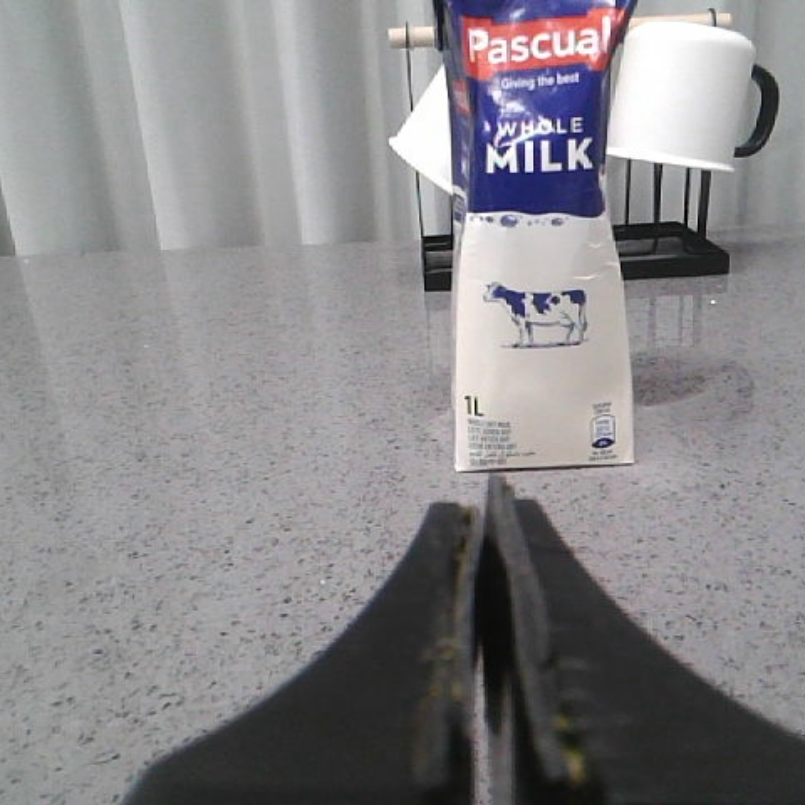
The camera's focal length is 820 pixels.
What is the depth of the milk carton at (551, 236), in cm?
30.2
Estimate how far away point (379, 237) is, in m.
0.794
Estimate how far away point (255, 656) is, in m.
0.243
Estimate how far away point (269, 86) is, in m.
0.739
